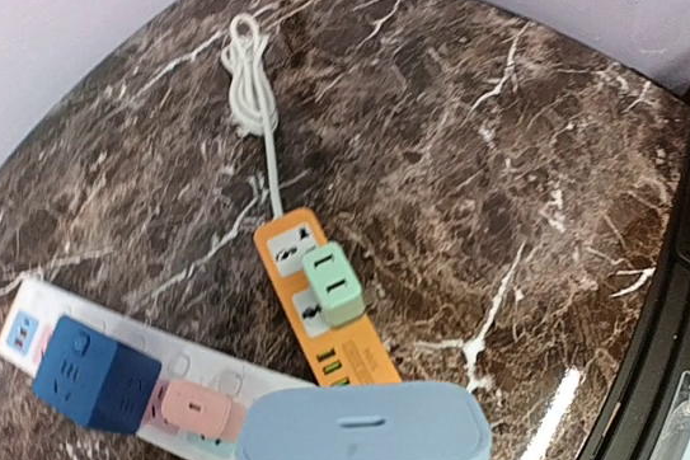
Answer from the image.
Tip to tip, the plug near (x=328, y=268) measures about 50 mm.
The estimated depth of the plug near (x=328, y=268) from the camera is 259 mm.
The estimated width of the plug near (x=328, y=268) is 26 mm.
